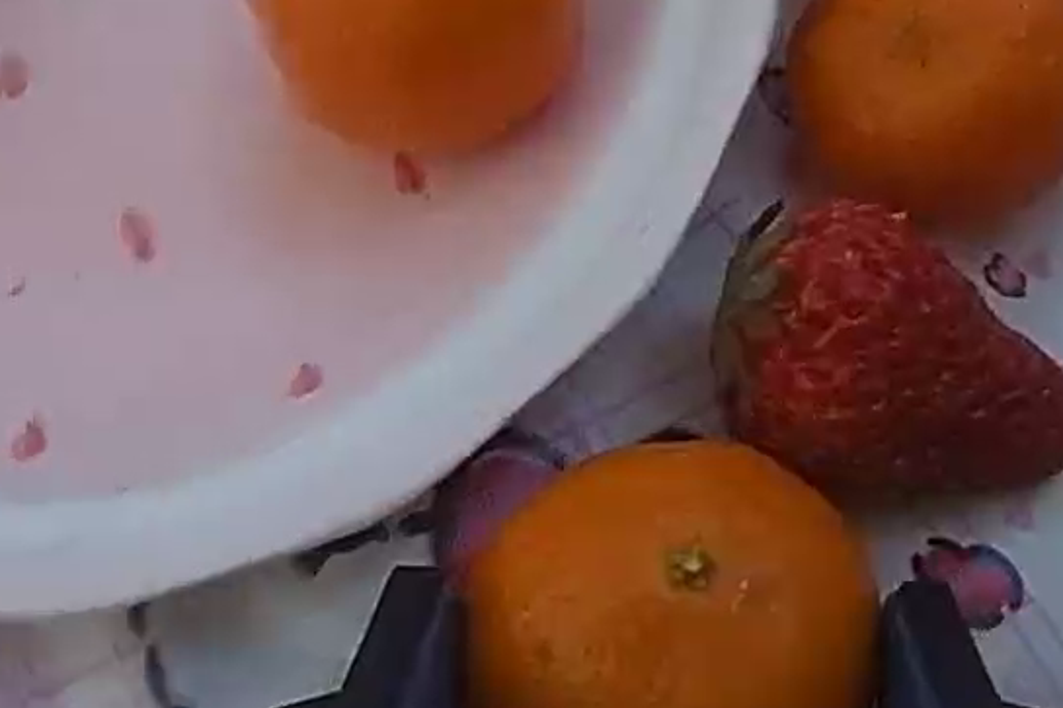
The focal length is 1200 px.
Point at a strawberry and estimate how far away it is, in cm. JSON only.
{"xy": [868, 367], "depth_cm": 13.2}
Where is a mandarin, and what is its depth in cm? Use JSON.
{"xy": [673, 615], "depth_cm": 10.5}
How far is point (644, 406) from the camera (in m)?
0.150
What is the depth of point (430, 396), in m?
0.132
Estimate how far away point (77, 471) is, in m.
0.133
